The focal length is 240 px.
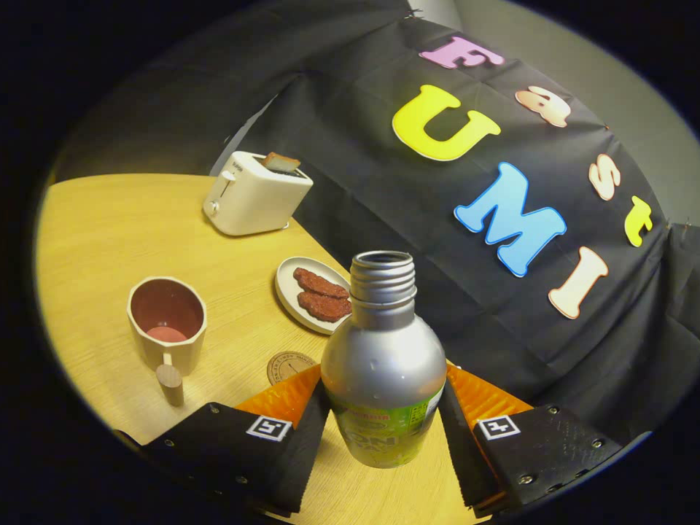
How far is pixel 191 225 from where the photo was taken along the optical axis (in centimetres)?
43.7

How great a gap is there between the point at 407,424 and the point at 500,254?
68.8cm

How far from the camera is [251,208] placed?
46.2cm

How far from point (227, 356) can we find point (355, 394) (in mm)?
247

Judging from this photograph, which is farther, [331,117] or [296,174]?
[331,117]

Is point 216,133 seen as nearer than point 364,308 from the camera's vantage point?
No

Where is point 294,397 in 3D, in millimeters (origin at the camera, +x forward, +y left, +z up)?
(97, 30, -74)

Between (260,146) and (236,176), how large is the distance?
51.6 cm

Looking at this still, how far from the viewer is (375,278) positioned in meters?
0.086

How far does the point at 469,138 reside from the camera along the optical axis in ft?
1.887

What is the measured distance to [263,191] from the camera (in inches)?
17.60

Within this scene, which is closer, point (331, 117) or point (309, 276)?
point (309, 276)

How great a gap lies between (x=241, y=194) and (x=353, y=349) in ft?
1.445

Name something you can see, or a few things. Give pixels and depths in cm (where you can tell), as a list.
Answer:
- cream toaster [255,193]: 43.8 cm
- cup [167,324]
- coaster [288,366]: 29.0 cm
- small white plate [293,284]: 46.3 cm
- bottle [383,367]: 8.6 cm
- table [104,233]

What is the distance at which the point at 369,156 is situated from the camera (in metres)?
0.679

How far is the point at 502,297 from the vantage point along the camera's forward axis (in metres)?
0.631

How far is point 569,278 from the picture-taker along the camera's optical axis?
1.784 feet

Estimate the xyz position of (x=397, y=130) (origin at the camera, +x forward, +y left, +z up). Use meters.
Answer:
(0.635, -0.131, 0.481)
